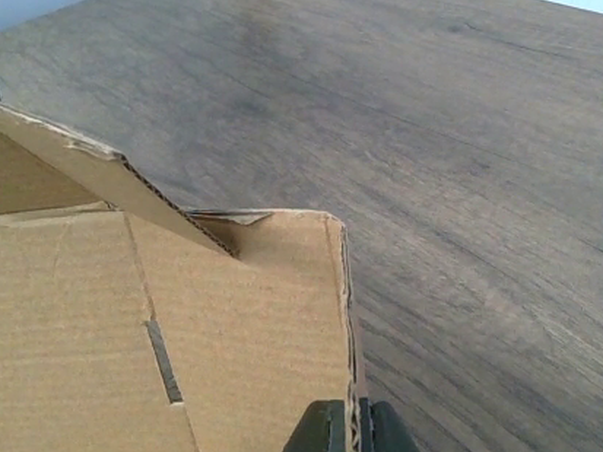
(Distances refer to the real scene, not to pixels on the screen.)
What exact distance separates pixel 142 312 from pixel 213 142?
259 mm

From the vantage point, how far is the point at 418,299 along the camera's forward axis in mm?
265

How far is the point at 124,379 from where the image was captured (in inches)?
6.24

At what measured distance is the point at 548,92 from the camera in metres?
0.382

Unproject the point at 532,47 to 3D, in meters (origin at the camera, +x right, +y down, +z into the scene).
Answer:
(0.180, -0.140, 0.433)

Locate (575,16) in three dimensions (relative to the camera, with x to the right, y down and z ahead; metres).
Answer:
(0.232, -0.177, 0.465)

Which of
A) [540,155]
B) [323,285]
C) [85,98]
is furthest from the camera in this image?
[85,98]

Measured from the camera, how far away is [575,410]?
21.3 centimetres

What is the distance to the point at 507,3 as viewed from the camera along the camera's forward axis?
500 millimetres

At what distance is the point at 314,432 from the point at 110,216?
75 mm

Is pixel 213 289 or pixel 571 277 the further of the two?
pixel 571 277

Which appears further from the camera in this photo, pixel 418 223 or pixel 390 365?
pixel 418 223

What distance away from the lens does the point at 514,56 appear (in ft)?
1.401

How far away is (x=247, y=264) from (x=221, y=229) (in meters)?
0.010

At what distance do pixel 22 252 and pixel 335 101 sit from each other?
0.302 meters

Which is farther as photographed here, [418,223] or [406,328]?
[418,223]

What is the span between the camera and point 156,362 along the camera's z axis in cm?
15.4

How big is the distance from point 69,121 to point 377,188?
0.249 m

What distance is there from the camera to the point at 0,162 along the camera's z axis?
117mm

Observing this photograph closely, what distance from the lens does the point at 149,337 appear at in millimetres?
149

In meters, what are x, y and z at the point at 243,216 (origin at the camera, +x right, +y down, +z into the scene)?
(-0.013, -0.002, 0.126)

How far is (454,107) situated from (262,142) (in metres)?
0.133

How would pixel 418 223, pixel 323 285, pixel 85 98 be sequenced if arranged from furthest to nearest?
1. pixel 85 98
2. pixel 418 223
3. pixel 323 285
